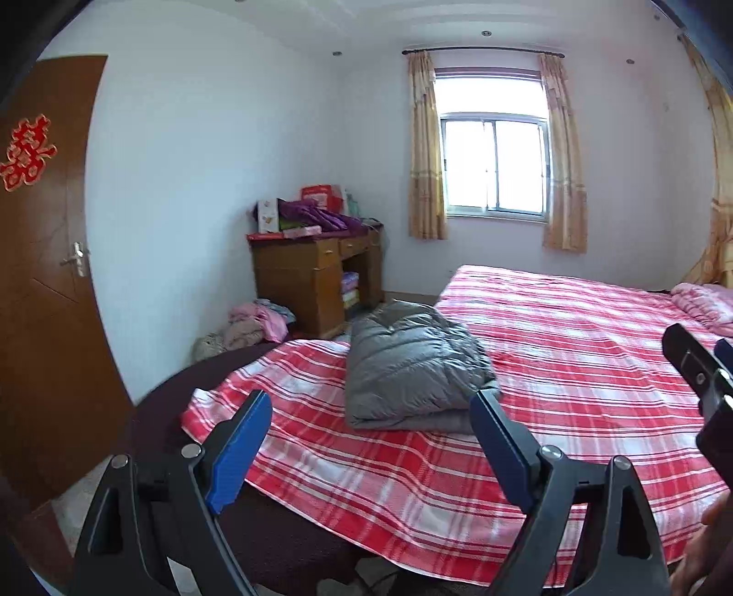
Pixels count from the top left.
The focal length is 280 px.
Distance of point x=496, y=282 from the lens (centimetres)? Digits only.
127
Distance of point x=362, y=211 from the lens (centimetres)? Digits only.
262
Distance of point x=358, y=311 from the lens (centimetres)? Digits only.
250
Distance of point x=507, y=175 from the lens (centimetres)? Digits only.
202
